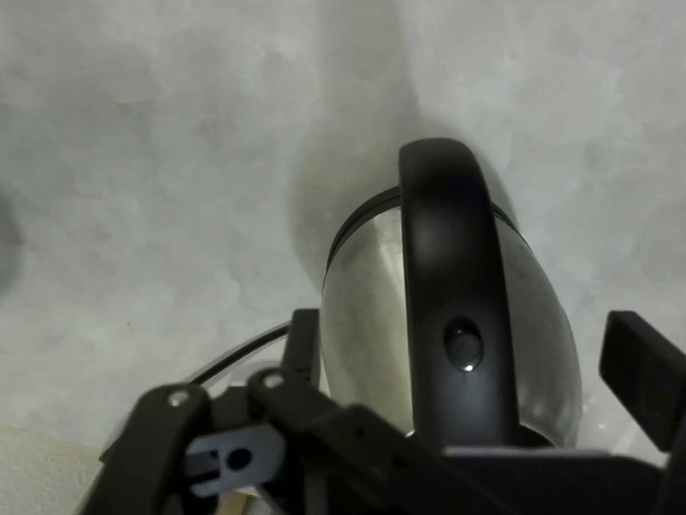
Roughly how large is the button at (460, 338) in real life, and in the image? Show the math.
Real size: about 1.9 cm
Edge pixels: (454, 321), (473, 370)
Apparent size = sqrt((473 - 454)^2 + (370 - 321)^2) = 53 px
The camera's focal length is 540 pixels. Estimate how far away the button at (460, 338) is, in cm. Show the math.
Distance from the camera = focal length * real size / apparent size = 540 * 1.9 / 53 = 19.4 cm
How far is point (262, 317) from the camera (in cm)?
45.7
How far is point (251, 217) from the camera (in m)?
0.421
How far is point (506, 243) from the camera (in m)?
0.320
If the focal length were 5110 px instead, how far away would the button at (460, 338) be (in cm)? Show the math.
Distance from the camera = focal length * real size / apparent size = 5110 * 1.9 / 53 = 183.2 cm
